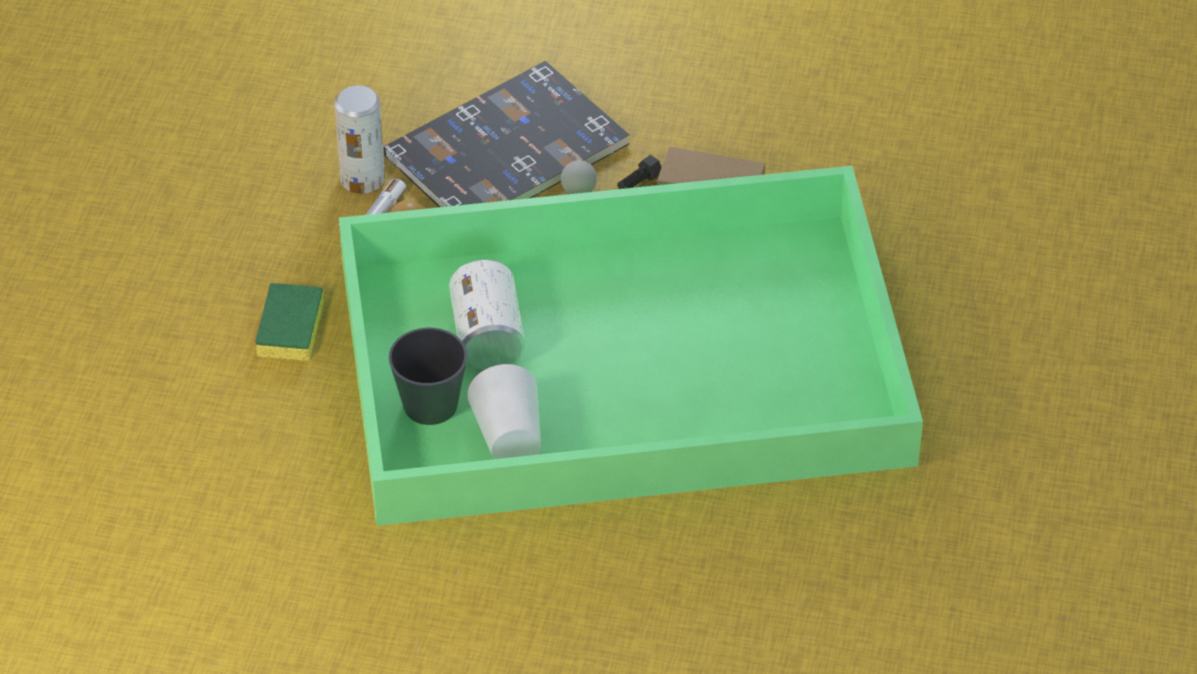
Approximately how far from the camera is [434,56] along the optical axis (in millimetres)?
4239

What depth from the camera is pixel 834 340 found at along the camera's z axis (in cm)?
391.3

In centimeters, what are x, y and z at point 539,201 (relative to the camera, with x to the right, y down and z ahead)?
(-6.8, -15.6, 396.3)

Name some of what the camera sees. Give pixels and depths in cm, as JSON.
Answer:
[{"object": "cup", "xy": [428, 373], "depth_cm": 385.3}, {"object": "battery", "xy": [388, 198], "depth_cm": 404.4}]

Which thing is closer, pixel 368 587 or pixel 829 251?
pixel 368 587

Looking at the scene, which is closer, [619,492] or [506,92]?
[619,492]

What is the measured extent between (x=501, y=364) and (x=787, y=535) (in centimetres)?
36.7

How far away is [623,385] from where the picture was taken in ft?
12.687

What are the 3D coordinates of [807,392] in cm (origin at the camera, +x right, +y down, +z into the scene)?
(23.5, 6.2, 386.0)

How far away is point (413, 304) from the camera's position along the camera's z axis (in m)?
3.952

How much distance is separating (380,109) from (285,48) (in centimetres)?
16.5

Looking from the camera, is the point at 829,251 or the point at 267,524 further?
the point at 829,251

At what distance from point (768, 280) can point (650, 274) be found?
137 mm

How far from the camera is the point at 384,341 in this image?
391.2cm

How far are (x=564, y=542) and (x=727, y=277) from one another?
435mm

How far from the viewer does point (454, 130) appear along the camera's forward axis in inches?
162.49

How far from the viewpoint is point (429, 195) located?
4072 mm

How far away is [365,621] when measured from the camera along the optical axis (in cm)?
364.3
